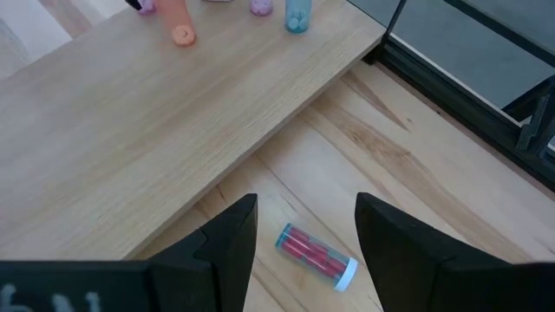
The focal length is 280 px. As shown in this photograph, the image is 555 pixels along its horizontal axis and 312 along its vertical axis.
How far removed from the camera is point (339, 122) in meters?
0.283

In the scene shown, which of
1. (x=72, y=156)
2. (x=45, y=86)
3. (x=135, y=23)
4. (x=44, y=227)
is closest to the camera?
(x=44, y=227)

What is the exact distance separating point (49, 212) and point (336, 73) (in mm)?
249

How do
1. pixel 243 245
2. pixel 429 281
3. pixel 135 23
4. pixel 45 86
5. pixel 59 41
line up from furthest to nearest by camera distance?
pixel 59 41 → pixel 135 23 → pixel 45 86 → pixel 243 245 → pixel 429 281

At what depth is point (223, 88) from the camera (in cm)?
24.3

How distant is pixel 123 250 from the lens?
0.193 m

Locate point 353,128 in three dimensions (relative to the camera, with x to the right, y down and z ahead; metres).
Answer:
(0.071, -0.028, 0.281)

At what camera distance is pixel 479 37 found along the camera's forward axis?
1.386 meters

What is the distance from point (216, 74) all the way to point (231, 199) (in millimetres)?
111

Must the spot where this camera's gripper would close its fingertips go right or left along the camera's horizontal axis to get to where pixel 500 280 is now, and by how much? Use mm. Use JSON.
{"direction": "right", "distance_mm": 23}

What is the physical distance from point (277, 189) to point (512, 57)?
5.380 ft

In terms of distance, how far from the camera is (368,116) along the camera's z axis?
28.7 centimetres

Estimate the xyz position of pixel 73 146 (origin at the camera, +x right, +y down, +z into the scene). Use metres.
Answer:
(-0.164, -0.008, 0.221)

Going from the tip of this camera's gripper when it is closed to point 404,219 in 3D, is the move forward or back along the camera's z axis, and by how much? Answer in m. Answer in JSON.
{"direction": "back", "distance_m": 0.028}

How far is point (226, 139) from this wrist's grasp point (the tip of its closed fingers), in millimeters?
132

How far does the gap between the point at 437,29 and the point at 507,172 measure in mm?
1420

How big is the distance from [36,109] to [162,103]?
4.10 inches

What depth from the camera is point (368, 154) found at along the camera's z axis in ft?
0.891

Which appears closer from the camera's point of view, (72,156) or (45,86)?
(72,156)

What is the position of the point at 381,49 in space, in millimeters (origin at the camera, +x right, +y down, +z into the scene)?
(105, -112, 296)

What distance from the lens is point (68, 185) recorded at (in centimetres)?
20.9

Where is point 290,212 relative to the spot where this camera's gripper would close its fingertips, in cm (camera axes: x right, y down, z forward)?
(-0.3, 3.1, 14.0)

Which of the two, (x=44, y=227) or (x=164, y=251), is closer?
(x=164, y=251)

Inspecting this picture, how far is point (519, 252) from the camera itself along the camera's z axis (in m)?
0.240

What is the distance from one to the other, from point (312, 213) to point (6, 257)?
22.3 cm

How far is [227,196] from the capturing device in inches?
9.98

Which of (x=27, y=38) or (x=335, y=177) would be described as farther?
(x=27, y=38)
